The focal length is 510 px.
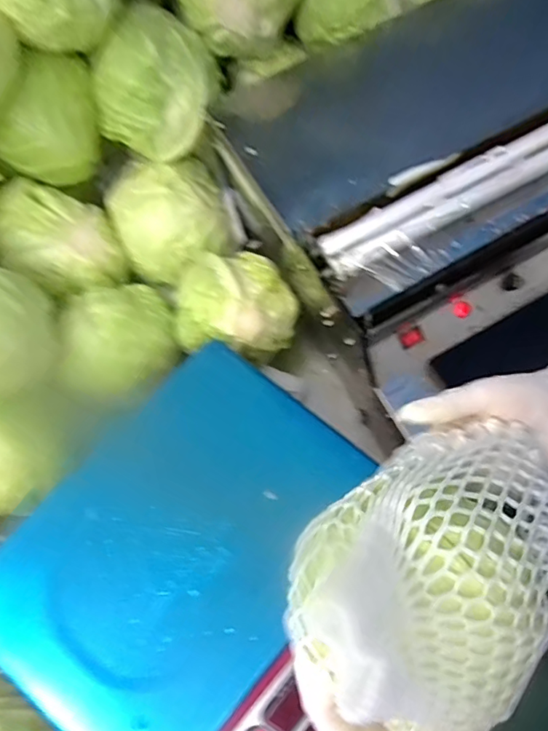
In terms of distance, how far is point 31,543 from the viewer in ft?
1.340

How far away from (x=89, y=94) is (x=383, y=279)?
32.9 cm

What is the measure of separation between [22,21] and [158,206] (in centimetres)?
14.9

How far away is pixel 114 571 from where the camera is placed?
0.388 m

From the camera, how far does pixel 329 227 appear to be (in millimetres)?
445

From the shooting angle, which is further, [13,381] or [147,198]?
[147,198]

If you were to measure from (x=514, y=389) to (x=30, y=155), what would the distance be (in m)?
0.475

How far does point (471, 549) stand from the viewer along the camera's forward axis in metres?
0.195

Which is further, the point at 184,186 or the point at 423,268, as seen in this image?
the point at 184,186

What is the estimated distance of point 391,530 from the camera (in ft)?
0.658

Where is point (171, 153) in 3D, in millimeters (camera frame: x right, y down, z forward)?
(-87, -187, 551)

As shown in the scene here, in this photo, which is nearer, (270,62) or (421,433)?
(421,433)

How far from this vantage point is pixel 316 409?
0.559 meters

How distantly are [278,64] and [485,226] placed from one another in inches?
11.41

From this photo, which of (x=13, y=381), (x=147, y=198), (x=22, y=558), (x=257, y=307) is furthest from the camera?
(x=147, y=198)

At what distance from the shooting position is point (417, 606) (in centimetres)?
18.4

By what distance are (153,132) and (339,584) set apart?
47.2 cm

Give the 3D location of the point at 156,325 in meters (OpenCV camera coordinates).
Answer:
(-0.103, -0.029, 0.517)

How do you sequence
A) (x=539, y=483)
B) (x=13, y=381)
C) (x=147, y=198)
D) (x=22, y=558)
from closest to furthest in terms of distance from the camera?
1. (x=539, y=483)
2. (x=22, y=558)
3. (x=13, y=381)
4. (x=147, y=198)

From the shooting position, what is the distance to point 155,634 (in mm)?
361

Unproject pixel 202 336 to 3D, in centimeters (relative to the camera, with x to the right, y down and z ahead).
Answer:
(-6.0, -2.0, 50.6)

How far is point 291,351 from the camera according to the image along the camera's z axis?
0.556 meters

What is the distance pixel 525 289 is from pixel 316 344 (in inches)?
8.26
